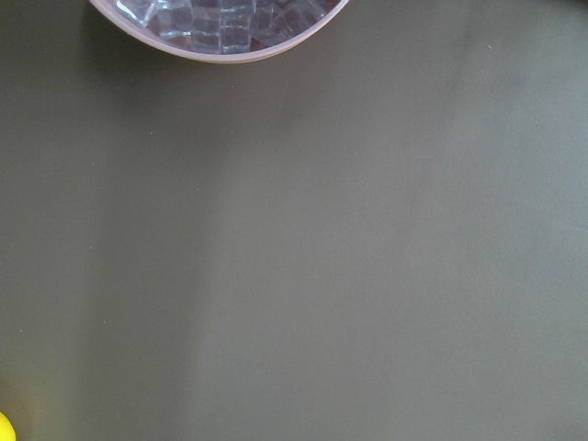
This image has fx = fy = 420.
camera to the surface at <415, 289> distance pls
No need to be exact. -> 0.37 m
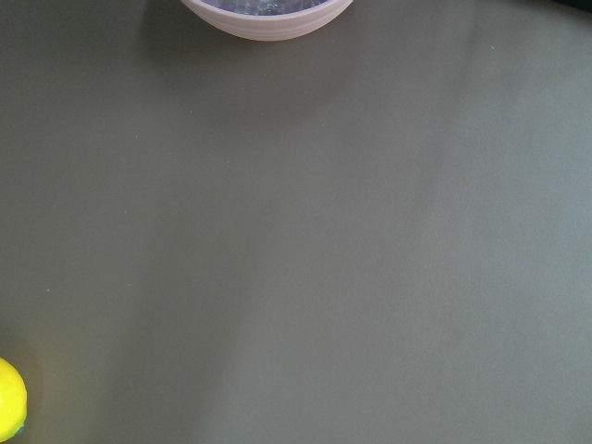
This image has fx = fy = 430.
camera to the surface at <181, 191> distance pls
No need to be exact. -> 0.39 m
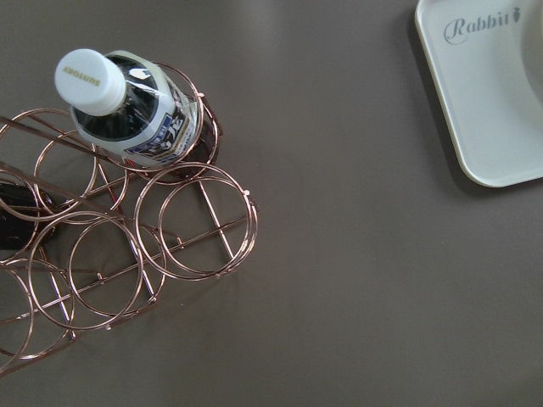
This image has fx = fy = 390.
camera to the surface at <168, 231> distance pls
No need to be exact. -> 0.41 m
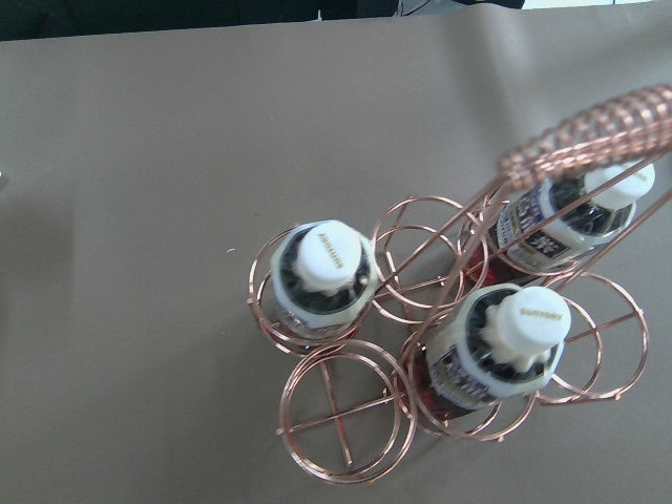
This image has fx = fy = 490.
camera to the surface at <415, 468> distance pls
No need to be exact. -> 0.41 m
